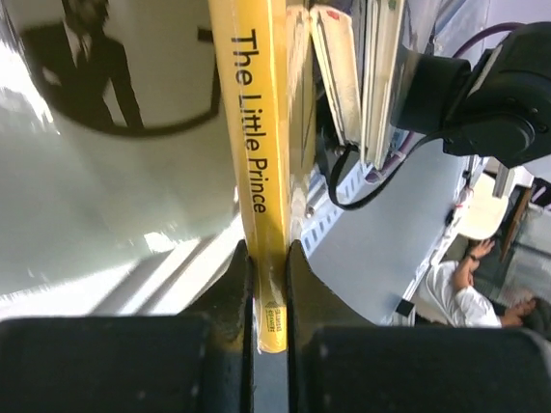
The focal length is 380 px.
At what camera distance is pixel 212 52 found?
0.160 metres

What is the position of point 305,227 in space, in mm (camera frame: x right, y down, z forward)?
(24, 17, 308)

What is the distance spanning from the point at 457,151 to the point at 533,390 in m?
0.285

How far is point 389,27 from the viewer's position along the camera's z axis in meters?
0.164

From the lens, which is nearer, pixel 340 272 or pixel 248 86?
pixel 248 86

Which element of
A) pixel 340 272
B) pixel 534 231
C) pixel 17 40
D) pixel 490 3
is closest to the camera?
pixel 17 40

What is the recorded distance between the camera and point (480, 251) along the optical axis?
2.662 metres

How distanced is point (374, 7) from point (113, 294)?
180 millimetres

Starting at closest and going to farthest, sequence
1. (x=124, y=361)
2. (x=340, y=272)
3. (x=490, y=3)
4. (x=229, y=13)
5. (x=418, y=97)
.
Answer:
(x=124, y=361), (x=229, y=13), (x=418, y=97), (x=340, y=272), (x=490, y=3)

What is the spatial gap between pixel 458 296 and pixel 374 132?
266.1 centimetres

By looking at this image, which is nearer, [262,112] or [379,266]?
[262,112]

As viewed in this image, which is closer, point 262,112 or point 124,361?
point 124,361

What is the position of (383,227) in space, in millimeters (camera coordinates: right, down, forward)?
(135, 26, 472)

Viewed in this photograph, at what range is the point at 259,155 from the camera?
0.301 feet

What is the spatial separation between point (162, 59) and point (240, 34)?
0.082 metres

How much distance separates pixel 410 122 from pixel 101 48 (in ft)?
0.793

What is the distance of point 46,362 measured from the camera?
3.2cm

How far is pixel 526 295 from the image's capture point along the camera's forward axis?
11.689 feet

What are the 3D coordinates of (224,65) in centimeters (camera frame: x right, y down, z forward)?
(-1.1, -2.9, 7.8)

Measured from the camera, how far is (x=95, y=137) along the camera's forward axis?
0.133 metres

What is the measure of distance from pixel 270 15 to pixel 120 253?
121 millimetres

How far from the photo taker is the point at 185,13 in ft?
0.471

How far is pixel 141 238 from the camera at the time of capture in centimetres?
16.4
